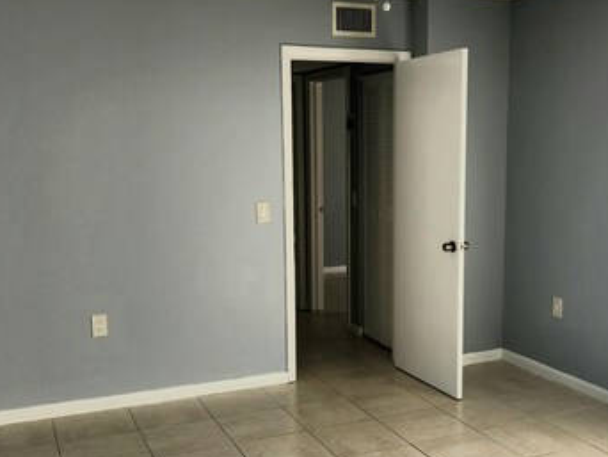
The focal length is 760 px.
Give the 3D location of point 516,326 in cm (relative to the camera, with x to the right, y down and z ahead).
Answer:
(137, 63, 482)

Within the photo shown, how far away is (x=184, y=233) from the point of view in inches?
168

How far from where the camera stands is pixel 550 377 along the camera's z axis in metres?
4.51

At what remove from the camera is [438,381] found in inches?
170

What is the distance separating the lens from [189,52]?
4.20m

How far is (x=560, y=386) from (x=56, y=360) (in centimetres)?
285

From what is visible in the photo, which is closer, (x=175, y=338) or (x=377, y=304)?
(x=175, y=338)

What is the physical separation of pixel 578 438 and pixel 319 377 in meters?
1.64

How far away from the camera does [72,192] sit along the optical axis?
4.02m

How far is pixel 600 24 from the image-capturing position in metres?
4.03

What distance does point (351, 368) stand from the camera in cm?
484

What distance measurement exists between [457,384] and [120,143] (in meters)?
2.24

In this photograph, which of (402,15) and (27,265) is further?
(402,15)

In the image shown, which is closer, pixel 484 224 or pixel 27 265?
pixel 27 265

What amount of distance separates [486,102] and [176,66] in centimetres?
192

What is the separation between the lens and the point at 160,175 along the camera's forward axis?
13.7 feet

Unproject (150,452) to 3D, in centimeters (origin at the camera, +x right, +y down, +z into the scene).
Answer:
(-72, 105, 357)

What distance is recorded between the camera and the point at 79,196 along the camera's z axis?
13.2ft

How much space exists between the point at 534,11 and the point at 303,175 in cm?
242

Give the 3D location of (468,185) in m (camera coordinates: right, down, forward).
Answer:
(1.04, -0.27, 4.75)

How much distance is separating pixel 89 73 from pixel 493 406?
2.76m
